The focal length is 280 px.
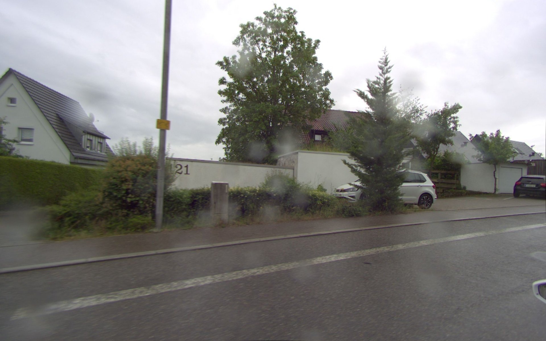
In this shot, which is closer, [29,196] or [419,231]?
[419,231]

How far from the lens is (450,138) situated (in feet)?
72.1

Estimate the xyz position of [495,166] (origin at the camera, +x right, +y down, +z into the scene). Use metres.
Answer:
(16.32, -0.46, 20.73)

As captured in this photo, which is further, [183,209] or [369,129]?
[369,129]

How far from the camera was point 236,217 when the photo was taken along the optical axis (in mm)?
7469

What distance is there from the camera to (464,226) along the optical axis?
7841 mm

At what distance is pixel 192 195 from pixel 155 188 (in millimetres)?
1036

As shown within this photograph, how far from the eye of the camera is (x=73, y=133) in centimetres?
2322

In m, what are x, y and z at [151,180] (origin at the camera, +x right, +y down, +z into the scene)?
(-2.86, 0.19, 6.48)

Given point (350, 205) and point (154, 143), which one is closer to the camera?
point (154, 143)

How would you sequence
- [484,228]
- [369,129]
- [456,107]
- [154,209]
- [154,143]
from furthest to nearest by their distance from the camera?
1. [456,107]
2. [369,129]
3. [484,228]
4. [154,209]
5. [154,143]

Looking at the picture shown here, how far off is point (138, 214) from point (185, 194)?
1135 millimetres

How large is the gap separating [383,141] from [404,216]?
8.01 feet

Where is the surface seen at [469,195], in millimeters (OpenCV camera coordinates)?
(13649, 1529, 19684)

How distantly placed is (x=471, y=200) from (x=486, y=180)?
287 inches

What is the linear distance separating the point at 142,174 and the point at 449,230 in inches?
302

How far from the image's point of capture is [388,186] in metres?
9.54

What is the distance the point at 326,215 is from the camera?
8.52 m

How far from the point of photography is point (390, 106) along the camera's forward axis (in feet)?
32.3

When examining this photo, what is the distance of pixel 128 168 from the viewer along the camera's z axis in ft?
20.4

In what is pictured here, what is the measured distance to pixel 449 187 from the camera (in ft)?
74.0

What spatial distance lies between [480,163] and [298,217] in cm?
2034

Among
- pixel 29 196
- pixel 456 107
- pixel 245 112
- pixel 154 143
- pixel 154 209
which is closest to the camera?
pixel 154 143
